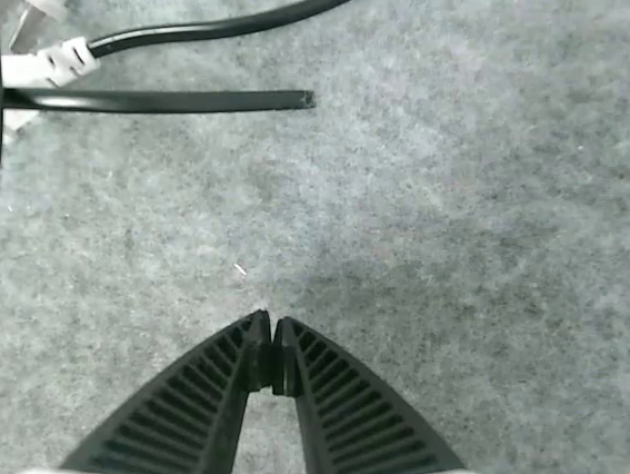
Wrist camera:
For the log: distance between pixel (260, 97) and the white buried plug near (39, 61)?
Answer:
Best guess: 7.0 centimeters.
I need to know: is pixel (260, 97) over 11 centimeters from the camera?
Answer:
Yes.
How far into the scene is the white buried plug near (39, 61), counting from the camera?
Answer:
Maybe 15.5 centimeters.
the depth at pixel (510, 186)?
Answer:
Somewhere near 14.6 centimeters.
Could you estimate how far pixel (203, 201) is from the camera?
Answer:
Looks like 15.4 centimeters.
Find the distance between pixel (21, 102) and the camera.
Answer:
It's roughly 14.8 centimeters from the lens.
